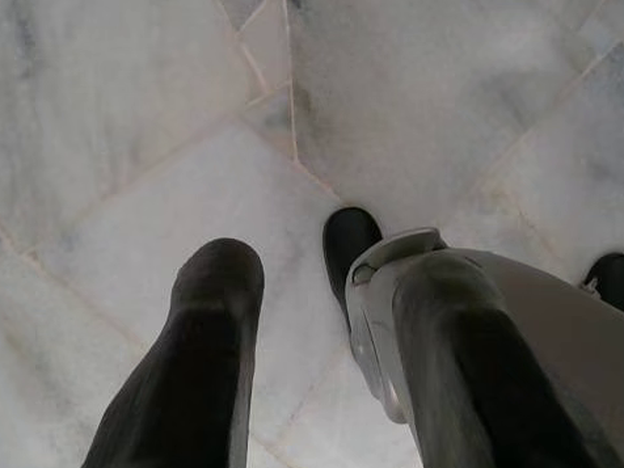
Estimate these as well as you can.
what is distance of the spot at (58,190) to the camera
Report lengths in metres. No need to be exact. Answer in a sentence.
The distance between the lens and the spot at (58,190) is 0.62 m.

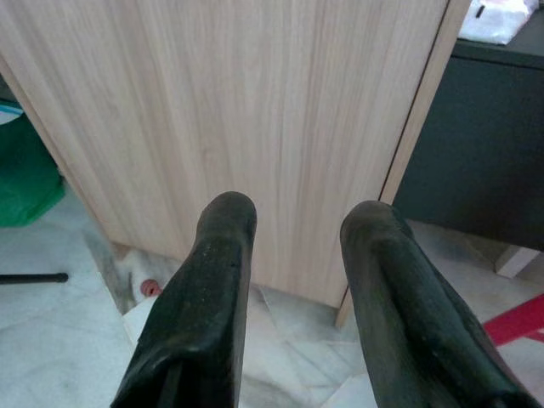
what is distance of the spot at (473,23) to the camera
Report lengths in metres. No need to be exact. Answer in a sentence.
The distance between the lens and the spot at (473,23) is 0.42 m.

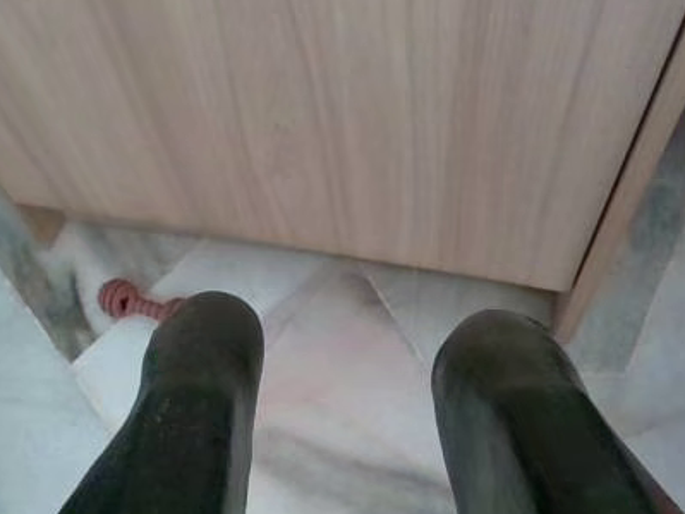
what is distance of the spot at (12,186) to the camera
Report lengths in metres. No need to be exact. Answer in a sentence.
The distance between the lens and the spot at (12,186) is 0.68 m.

